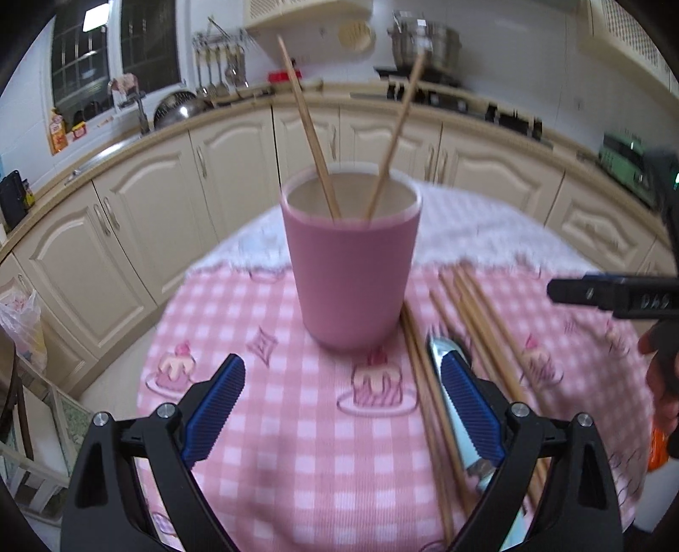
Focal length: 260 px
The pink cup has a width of 71 mm.
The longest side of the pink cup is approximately 132 mm.
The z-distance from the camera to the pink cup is 130 mm.
